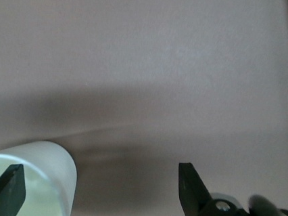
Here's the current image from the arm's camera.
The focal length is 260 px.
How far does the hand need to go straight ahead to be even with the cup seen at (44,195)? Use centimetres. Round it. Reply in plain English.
The forward distance from the fingertips along the gripper's pointing direction to the cup seen at (44,195) is 5 cm.
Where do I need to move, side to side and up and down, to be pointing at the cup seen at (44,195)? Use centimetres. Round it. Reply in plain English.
In its own frame, the gripper should go toward the cup seen at (44,195) by 5 cm to the left and 5 cm down.
